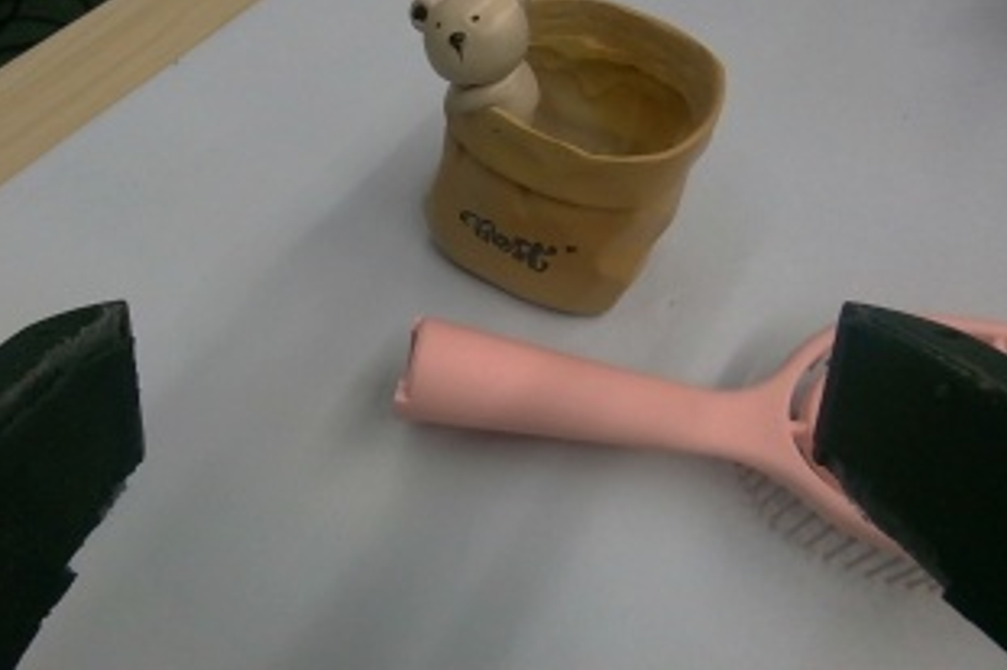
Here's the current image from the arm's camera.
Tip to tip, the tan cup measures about 9.5 cm.
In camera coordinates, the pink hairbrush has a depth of 19.5 cm.
